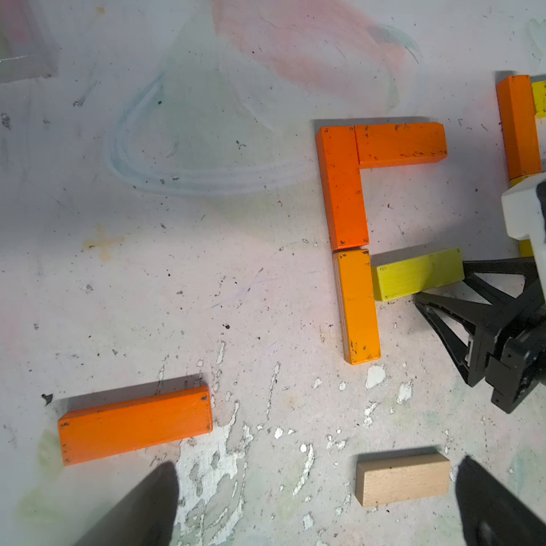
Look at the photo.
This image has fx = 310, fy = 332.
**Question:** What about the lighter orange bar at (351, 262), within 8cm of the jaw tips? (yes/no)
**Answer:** No

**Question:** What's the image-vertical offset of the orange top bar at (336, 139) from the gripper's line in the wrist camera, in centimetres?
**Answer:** Up 8.0cm

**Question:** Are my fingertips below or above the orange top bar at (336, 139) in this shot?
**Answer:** Below

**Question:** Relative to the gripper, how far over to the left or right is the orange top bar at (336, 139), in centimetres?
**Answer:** Right 1.6cm

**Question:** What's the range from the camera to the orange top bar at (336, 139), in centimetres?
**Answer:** 24.0cm

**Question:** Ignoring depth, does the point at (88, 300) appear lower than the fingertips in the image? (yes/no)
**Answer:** No

